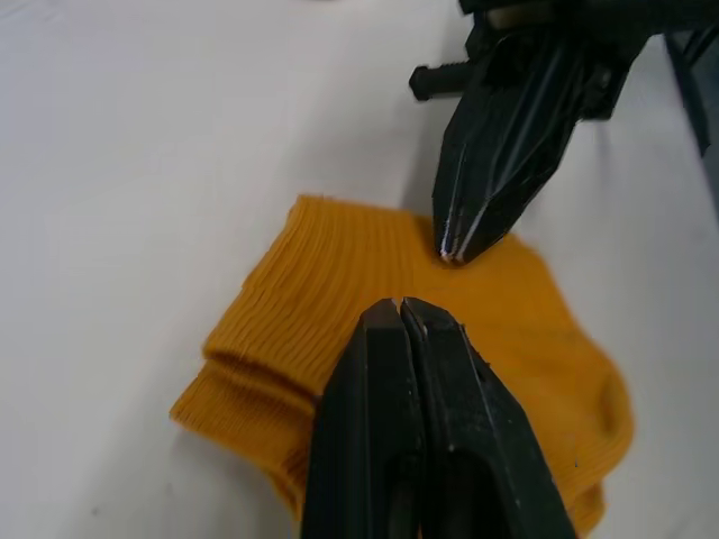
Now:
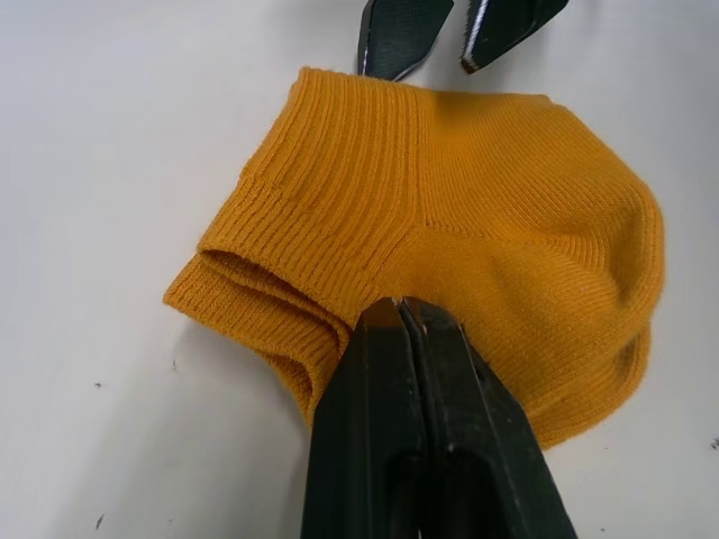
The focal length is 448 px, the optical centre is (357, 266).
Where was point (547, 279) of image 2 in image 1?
hidden
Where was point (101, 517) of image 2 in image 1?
out of view
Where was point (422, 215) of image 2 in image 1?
hidden
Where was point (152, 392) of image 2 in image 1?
[149, 522]
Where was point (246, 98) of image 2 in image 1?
[239, 210]
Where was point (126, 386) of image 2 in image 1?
[124, 516]
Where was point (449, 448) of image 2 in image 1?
on the gripper
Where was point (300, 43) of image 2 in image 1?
[290, 153]
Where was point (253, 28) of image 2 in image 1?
[246, 134]
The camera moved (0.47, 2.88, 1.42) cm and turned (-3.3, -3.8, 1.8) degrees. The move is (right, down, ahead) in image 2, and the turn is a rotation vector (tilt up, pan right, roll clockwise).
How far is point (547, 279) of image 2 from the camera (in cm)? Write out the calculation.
Same point in image 1: hidden, so can't triangulate
Depth by eye ≈ 8.6 cm
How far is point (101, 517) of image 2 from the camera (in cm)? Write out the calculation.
Same point in image 1: out of view, so can't triangulate
Depth by eye ≈ 8.6 cm
